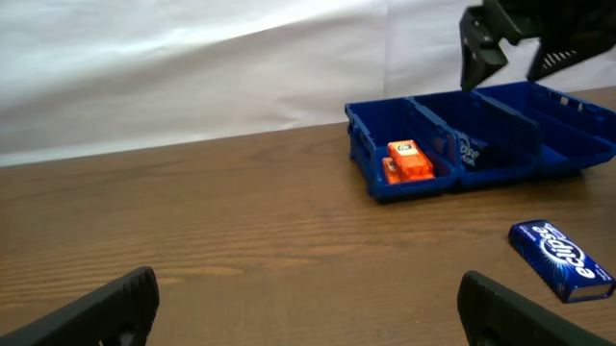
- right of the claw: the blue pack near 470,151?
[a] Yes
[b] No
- [a] Yes
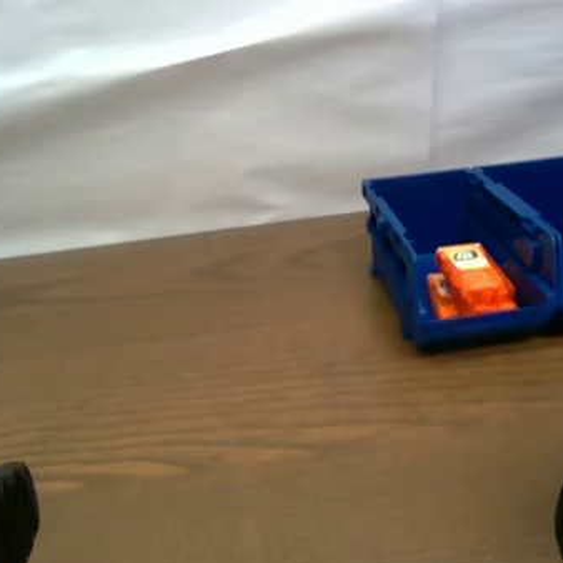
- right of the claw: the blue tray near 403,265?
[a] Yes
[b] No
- [a] Yes
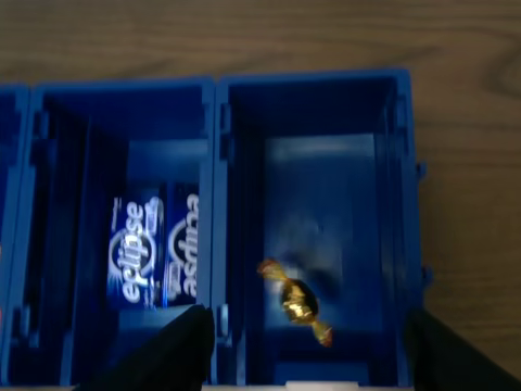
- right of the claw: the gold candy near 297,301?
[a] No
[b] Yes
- [a] No
